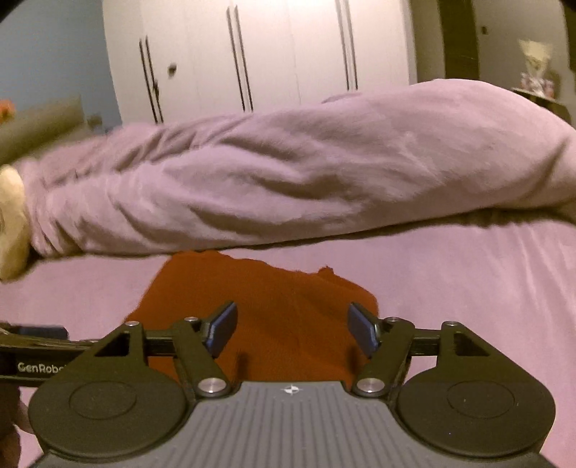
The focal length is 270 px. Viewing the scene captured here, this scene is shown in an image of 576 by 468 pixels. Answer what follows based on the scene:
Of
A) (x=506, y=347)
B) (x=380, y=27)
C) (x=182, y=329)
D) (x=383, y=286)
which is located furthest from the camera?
(x=380, y=27)

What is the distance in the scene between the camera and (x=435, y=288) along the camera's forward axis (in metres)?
0.236

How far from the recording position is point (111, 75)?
5.241 feet

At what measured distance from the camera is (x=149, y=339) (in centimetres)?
8.2

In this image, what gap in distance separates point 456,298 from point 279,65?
6.276 ft

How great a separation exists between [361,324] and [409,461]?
0.074 m

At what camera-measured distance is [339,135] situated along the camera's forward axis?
30.8cm

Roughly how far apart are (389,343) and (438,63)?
3802 millimetres

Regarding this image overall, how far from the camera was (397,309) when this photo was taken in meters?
0.227

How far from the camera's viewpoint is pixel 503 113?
0.257 meters

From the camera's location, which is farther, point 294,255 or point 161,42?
point 161,42

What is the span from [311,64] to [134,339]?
1.978 m

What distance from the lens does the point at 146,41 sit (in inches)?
56.98

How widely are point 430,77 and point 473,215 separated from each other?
3.441 metres

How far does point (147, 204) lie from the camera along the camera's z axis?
35.7 cm

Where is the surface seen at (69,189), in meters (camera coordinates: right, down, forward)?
(-0.477, -0.117, 0.418)

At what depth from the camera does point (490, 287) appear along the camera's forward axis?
0.220 meters

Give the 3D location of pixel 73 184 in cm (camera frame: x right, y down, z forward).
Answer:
(-47.8, -13.0, 43.2)

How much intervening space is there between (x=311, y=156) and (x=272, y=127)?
8.3 centimetres

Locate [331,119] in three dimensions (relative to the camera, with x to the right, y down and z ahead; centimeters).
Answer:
(5.0, -15.8, 31.1)

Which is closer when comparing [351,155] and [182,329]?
[182,329]

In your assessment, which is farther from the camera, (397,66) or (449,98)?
(397,66)

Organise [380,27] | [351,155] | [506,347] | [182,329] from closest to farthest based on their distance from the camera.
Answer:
[182,329] < [506,347] < [351,155] < [380,27]
